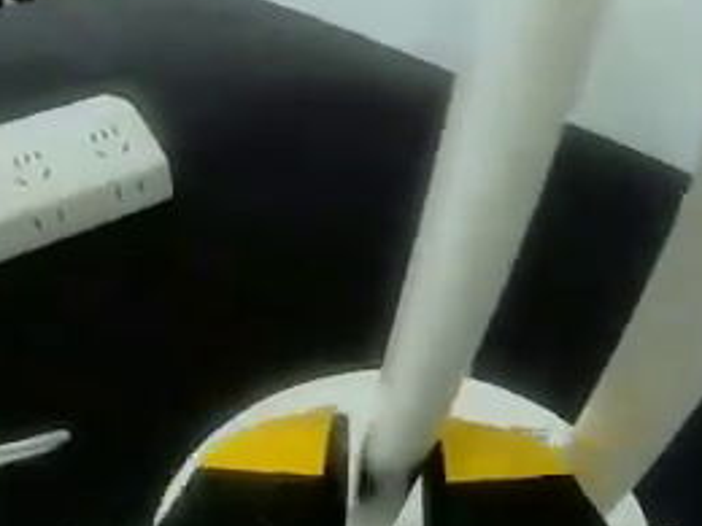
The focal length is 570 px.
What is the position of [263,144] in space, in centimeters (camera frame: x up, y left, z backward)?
(7.3, 5.5, -34.7)

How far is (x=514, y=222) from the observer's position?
6.3 centimetres

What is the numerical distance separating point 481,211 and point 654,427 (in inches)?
2.29

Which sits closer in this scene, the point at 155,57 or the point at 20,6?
the point at 155,57

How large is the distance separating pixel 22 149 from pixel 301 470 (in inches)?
9.70

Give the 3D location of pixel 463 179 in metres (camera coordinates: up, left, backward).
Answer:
(0.009, -0.012, -0.062)

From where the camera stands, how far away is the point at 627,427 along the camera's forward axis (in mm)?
90

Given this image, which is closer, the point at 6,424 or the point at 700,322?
the point at 700,322

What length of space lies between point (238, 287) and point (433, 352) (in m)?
0.182

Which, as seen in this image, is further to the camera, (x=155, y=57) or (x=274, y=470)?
(x=155, y=57)

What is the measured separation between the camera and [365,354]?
22.3 centimetres

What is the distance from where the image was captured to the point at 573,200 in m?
0.315

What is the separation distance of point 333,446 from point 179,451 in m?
0.102

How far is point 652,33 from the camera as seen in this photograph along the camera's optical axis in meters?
0.322

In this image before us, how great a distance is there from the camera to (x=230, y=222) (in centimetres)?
28.4

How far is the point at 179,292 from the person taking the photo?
9.54 inches

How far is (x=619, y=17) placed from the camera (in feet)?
1.099

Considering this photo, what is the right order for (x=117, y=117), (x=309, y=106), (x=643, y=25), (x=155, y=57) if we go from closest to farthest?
(x=117, y=117)
(x=643, y=25)
(x=309, y=106)
(x=155, y=57)

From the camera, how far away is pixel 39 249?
0.253 m

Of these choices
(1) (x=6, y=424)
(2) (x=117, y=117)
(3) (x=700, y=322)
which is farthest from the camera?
(2) (x=117, y=117)

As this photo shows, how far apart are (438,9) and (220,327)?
0.356 metres

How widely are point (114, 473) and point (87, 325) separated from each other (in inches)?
2.87

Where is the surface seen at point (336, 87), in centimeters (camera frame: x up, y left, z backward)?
(13.3, 1.2, -42.1)
